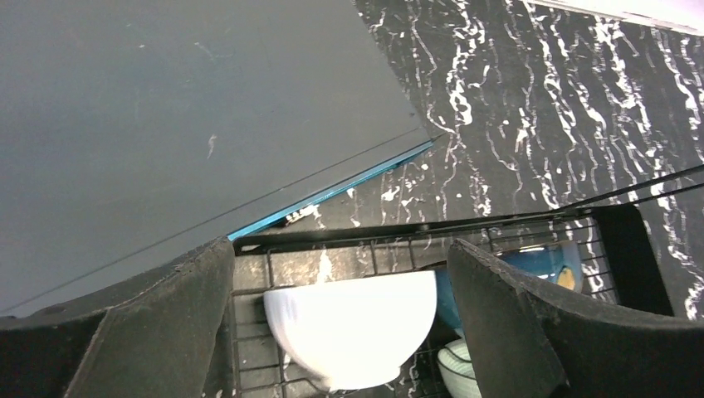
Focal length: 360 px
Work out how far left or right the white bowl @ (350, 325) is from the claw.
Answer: 5 mm right
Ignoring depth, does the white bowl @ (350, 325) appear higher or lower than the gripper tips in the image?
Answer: lower
